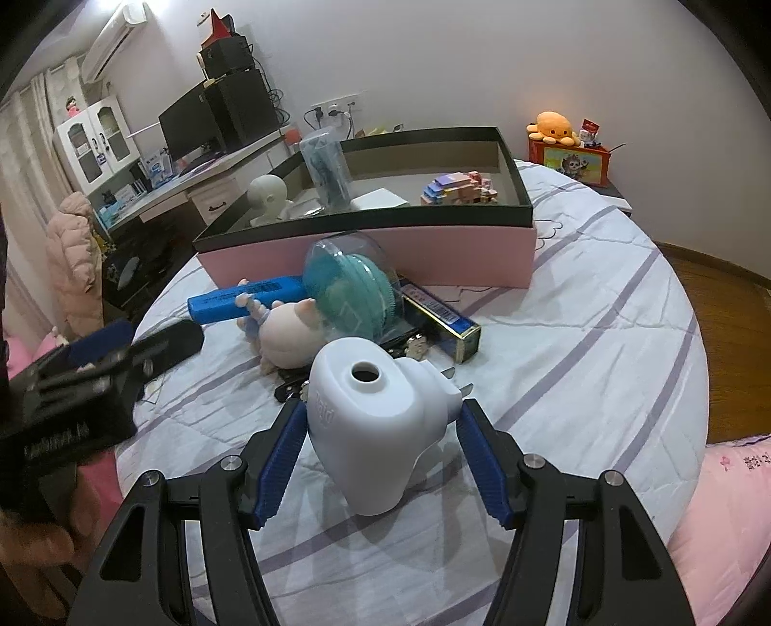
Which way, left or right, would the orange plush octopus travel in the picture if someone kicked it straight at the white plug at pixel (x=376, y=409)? left
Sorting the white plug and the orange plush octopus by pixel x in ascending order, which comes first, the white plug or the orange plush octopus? the white plug
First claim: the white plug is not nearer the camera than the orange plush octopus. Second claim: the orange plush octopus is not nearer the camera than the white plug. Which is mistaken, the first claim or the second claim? the first claim
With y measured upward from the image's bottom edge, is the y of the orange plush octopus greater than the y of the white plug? yes
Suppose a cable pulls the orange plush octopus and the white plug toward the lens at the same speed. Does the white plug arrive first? yes
